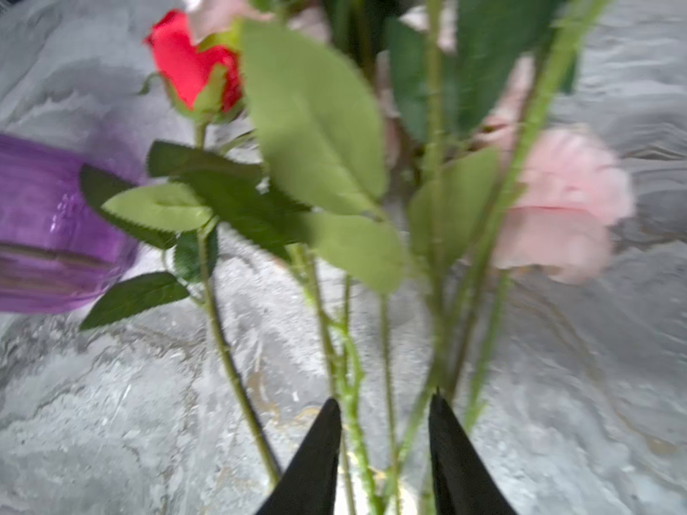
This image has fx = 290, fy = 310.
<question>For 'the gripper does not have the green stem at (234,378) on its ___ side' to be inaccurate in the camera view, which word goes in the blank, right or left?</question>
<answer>left</answer>
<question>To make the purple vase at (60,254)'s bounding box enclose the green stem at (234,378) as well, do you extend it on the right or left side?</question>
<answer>right</answer>
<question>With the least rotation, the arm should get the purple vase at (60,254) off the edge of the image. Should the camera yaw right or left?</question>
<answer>right</answer>
